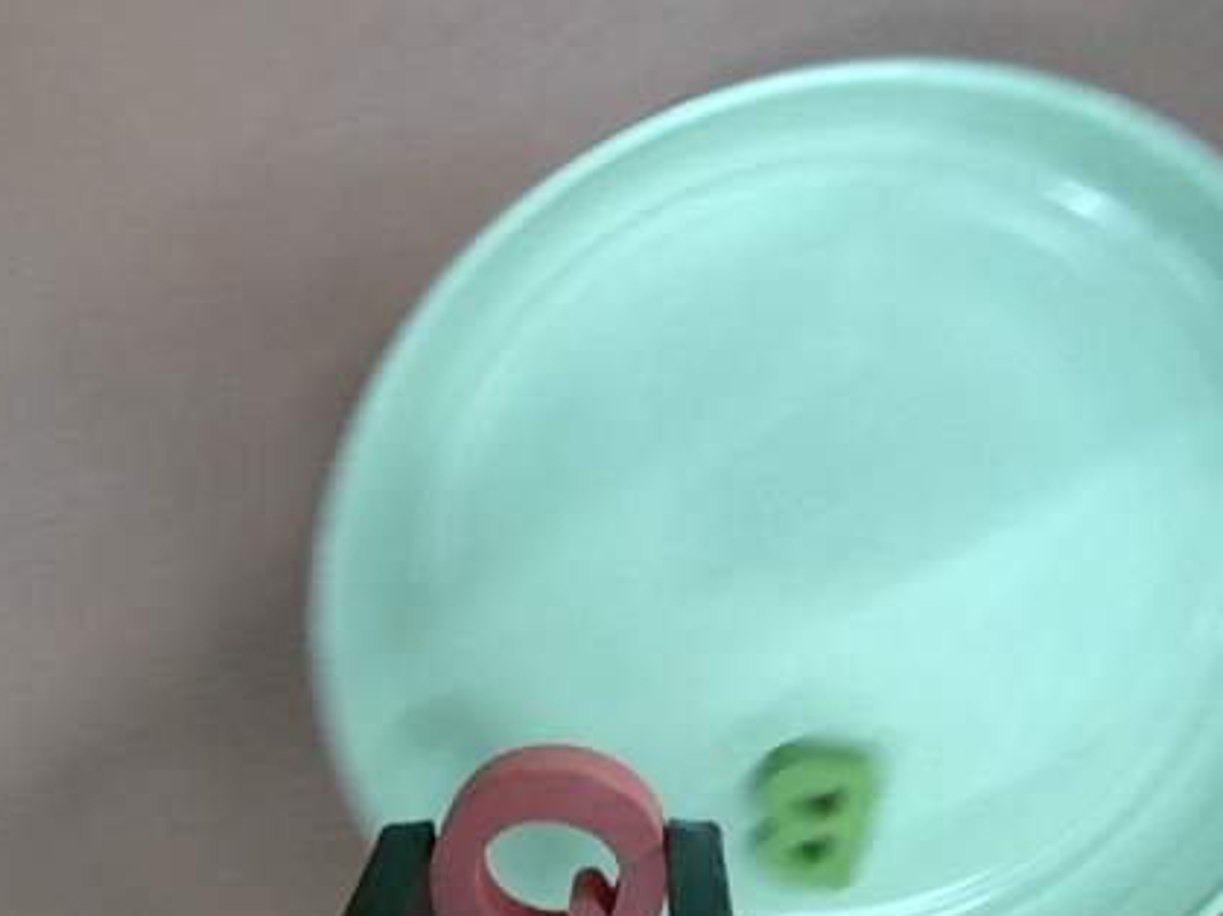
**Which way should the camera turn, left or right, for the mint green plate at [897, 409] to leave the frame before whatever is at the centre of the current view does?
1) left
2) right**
1

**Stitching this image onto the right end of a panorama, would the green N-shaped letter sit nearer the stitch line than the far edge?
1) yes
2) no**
2

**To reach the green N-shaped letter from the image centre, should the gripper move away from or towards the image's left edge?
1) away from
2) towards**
1

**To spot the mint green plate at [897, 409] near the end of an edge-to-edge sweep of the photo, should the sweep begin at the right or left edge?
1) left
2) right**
1

